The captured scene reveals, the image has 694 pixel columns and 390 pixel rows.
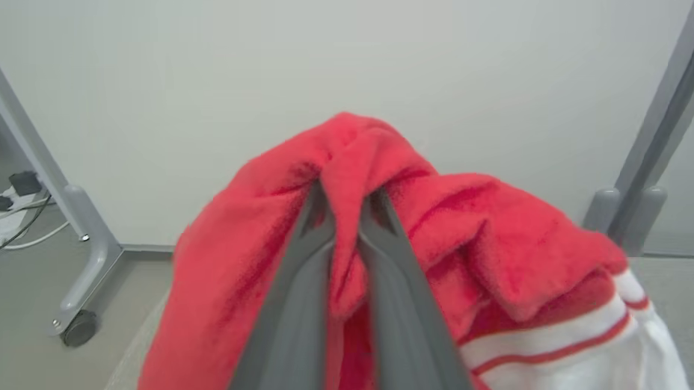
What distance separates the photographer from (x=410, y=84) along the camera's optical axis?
50.0 centimetres

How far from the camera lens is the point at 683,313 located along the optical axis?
0.952ft

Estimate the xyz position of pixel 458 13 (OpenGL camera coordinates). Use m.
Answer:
(0.138, 0.224, -0.430)

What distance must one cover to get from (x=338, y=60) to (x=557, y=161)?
0.368 metres

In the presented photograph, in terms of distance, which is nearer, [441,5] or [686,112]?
[441,5]

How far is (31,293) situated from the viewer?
85.2 cm

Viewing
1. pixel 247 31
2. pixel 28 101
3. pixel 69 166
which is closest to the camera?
pixel 247 31

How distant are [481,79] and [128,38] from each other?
495 mm

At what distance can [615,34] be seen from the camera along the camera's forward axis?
42.4 centimetres

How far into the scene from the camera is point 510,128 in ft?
1.725

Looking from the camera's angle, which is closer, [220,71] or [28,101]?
[220,71]

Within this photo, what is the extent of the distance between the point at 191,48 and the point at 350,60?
22.5cm

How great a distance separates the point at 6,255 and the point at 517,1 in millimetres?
1259

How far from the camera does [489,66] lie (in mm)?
469

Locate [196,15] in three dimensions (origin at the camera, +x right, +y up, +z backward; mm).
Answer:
(-200, 238, -467)

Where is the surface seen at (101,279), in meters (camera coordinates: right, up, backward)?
(-0.510, -0.176, -0.786)

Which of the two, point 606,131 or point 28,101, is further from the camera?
point 28,101

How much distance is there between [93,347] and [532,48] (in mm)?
909

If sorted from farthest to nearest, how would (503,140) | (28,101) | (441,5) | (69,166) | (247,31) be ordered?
1. (69,166)
2. (28,101)
3. (503,140)
4. (247,31)
5. (441,5)

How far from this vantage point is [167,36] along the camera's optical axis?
0.492m

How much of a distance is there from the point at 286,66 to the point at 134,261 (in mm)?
634

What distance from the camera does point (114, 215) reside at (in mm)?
767

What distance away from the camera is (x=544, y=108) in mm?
501
